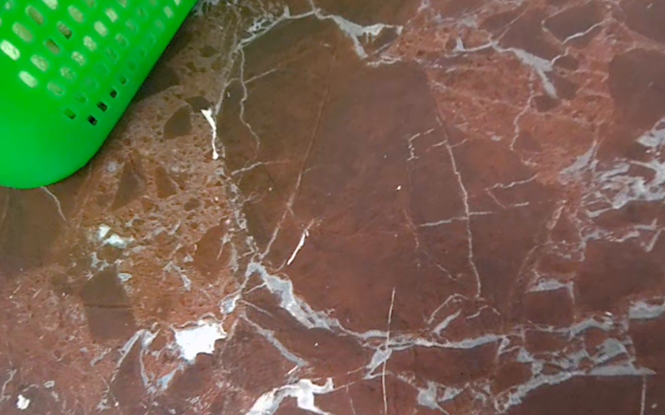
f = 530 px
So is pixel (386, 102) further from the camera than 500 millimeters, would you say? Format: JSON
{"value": false}
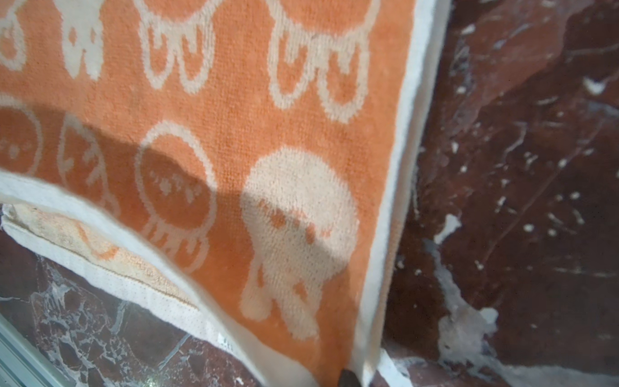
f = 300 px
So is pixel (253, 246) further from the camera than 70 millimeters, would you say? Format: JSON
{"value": true}
